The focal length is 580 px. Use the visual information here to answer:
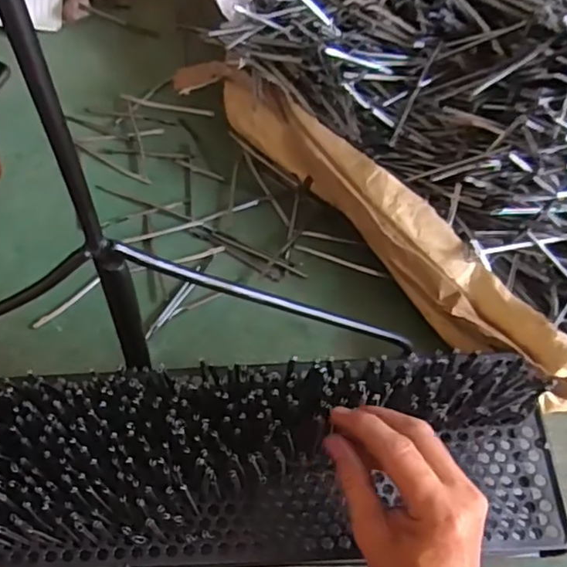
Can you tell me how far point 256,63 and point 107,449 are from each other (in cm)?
40.3

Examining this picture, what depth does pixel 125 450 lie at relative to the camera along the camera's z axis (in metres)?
0.34

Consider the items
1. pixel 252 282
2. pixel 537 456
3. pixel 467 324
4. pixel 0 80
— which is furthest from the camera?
pixel 0 80

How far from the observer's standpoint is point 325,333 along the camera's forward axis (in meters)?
0.55

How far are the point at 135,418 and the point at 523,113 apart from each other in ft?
1.26

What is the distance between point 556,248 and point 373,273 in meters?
0.15

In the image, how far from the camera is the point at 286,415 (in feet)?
1.23

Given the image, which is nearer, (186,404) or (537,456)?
(186,404)

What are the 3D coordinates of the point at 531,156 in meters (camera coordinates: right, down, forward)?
(0.189, -0.092, 0.528)

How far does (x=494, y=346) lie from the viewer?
19.81 inches

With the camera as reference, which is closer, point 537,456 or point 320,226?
point 537,456

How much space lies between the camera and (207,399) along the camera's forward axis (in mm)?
373

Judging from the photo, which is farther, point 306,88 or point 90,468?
point 306,88

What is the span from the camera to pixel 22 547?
345mm

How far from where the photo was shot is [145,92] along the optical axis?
0.67 m

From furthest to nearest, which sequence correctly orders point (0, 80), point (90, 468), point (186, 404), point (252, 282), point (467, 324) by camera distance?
point (0, 80) → point (252, 282) → point (467, 324) → point (186, 404) → point (90, 468)

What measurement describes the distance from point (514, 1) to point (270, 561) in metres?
0.51

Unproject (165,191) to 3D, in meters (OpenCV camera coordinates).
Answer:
(-0.127, -0.089, 0.612)

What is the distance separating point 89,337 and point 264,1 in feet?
1.29

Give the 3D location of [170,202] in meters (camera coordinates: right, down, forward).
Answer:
(-0.121, -0.078, 0.607)

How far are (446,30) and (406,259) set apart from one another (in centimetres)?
20.8

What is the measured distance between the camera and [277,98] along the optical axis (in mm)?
591

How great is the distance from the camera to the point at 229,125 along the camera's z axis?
2.146 ft
